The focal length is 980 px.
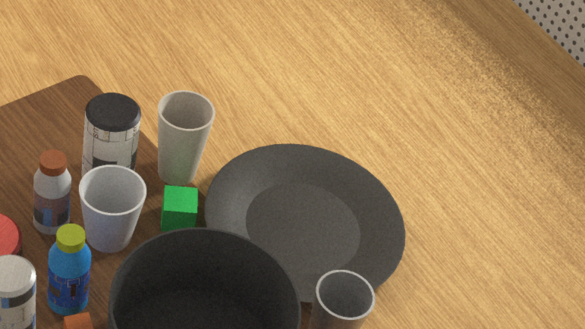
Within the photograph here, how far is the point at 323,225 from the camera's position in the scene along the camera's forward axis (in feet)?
4.151

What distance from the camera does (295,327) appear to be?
40.61 inches

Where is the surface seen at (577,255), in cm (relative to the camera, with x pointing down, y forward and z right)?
(12.1, 132.4, 38.2)

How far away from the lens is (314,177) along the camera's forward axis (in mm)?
1315

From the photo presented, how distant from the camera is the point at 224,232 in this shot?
1.083 m

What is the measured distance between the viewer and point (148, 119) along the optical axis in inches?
52.72

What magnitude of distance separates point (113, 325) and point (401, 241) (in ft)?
1.392

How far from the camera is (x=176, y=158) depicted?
4.008 feet

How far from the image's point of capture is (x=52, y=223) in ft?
3.808

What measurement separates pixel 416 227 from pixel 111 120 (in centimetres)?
42.5

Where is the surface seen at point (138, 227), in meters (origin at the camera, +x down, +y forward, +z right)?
(0.077, 1.210, -0.190)

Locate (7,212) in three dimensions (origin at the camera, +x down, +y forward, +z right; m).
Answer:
(0.058, 1.186, -0.344)

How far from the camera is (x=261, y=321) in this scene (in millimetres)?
1141

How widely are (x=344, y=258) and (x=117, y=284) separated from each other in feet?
1.061

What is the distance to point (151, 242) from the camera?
3.473 feet

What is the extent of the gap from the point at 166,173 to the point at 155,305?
0.193 meters

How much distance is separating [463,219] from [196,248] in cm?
40.8
